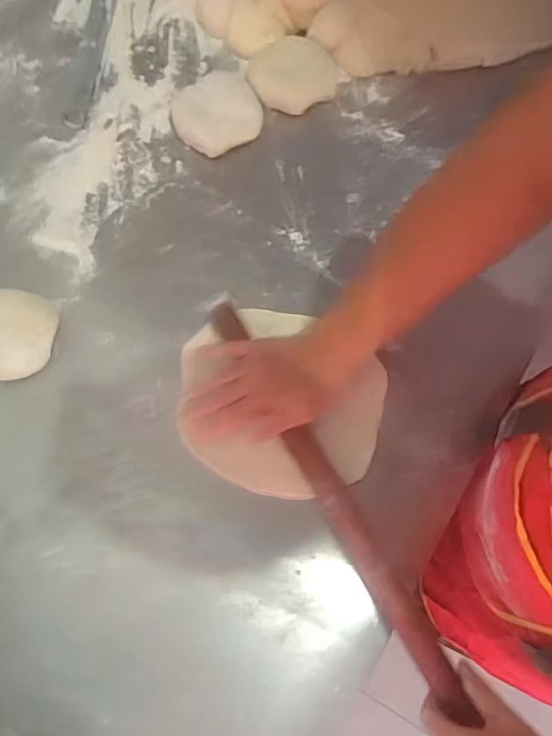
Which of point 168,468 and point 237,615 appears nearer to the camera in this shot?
point 237,615

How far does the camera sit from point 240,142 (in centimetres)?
61.8

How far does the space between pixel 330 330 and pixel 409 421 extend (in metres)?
0.139

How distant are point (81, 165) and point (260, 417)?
38.9cm

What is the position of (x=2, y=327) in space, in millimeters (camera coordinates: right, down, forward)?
(-283, -40, 490)

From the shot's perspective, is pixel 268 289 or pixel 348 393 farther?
pixel 268 289

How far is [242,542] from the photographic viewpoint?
0.454 m

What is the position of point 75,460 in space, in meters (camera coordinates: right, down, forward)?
(-0.209, 0.097, 0.477)

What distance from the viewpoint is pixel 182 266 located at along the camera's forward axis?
21.99 inches

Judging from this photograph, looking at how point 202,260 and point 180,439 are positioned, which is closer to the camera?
point 180,439

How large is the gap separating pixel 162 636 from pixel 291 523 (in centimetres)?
16.6

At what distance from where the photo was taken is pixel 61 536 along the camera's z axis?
0.449 metres

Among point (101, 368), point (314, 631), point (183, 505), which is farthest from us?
point (101, 368)

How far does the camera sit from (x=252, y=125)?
0.619 m

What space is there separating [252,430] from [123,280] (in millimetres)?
236

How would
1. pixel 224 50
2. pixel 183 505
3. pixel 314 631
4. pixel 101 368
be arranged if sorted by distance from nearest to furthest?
pixel 314 631 → pixel 183 505 → pixel 101 368 → pixel 224 50

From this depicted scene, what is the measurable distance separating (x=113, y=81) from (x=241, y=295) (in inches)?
13.21

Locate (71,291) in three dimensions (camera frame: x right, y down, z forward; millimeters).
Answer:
(-230, -83, 543)

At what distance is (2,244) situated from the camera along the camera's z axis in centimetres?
56.0

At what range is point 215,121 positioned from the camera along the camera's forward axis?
610 mm

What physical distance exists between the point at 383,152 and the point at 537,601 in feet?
1.668

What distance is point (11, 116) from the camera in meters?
0.619

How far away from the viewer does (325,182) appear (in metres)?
0.610
